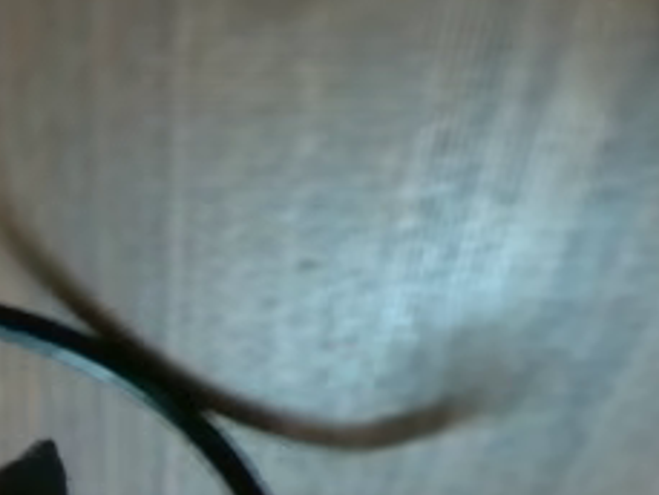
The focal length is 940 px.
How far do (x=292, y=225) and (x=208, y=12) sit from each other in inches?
1.33

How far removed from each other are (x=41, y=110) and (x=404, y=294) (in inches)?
2.35

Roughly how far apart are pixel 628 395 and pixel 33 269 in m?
0.10

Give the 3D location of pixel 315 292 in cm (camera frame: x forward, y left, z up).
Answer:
(14.8, 0.2, -0.7)

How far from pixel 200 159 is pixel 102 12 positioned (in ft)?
0.08

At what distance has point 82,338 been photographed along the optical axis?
17.2 centimetres

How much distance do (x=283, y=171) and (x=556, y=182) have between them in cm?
3.9

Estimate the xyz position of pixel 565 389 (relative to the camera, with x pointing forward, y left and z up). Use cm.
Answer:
(14.2, -3.6, -2.2)

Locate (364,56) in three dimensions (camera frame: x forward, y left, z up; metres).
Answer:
(0.120, -0.005, 0.025)

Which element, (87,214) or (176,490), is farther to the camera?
(176,490)

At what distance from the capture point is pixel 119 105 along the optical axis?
0.457 ft

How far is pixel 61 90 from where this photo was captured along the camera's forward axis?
0.14m

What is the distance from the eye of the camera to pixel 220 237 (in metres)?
0.15

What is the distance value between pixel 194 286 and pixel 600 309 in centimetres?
6.4

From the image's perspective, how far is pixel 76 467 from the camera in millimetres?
197

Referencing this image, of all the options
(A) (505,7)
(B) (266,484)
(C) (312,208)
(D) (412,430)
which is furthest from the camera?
(B) (266,484)

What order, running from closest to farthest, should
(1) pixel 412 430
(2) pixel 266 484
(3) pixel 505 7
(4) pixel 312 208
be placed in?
(3) pixel 505 7, (4) pixel 312 208, (1) pixel 412 430, (2) pixel 266 484

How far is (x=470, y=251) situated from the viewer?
133 mm

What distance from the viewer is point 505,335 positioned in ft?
0.46

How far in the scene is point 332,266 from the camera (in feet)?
0.47

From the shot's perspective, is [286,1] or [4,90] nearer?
[286,1]

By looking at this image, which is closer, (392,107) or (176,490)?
(392,107)

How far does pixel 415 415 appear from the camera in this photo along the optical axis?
0.16 meters
